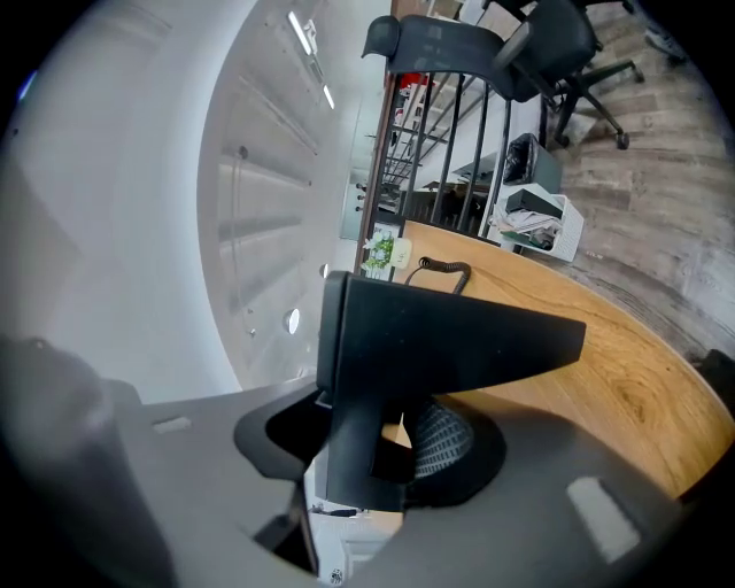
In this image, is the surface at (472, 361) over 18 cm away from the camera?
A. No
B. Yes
A.
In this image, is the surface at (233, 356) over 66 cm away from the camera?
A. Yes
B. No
A.
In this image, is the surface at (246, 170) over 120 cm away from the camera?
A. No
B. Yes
B.
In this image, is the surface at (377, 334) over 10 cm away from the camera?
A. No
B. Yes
A.
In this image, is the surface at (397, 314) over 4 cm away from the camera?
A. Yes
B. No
A.
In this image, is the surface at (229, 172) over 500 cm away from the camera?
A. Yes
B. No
B.
